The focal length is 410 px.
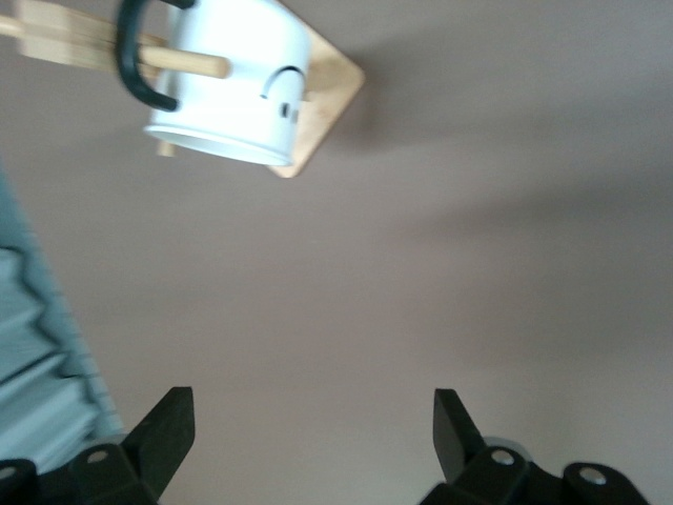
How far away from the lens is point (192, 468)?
0.732m

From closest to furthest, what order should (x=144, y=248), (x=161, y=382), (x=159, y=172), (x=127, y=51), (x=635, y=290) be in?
(x=127, y=51) → (x=635, y=290) → (x=159, y=172) → (x=144, y=248) → (x=161, y=382)

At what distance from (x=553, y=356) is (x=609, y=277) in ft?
0.411

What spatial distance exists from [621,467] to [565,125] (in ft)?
1.581

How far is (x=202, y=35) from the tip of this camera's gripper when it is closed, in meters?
0.208

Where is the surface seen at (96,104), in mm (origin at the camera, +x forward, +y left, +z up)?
(558, 337, 211)

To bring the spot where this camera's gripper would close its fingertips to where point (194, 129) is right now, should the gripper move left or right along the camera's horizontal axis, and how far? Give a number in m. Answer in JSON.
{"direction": "left", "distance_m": 0.073}

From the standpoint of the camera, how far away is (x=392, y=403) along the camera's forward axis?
612 millimetres

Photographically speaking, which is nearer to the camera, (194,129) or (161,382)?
(194,129)

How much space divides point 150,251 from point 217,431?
12.84 inches

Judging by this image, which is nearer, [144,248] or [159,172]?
[159,172]

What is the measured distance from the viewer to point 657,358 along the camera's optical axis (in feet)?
1.698

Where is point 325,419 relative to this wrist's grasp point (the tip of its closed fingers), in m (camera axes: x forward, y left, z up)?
(0.480, 0.013, -0.195)

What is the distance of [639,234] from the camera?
47.9 centimetres

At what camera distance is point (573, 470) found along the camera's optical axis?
99 millimetres

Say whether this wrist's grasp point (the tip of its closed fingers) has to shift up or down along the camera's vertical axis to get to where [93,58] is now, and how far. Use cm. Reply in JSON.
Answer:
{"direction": "up", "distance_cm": 16.5}

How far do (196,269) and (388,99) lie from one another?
1.191 ft

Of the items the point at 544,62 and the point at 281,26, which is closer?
the point at 281,26

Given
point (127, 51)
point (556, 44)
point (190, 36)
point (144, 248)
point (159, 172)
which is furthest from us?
point (144, 248)

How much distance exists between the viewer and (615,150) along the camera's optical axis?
18.04 inches

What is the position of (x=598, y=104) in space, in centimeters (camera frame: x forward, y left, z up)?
(44.8, -28.7, 16.9)

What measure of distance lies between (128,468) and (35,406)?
1.573 meters

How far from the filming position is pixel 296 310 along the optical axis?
1.956 feet

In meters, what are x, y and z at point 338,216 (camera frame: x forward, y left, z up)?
(0.542, 0.002, 0.054)

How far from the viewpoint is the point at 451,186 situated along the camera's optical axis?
0.503 meters

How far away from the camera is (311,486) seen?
69.2 cm

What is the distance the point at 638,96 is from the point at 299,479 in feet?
2.379
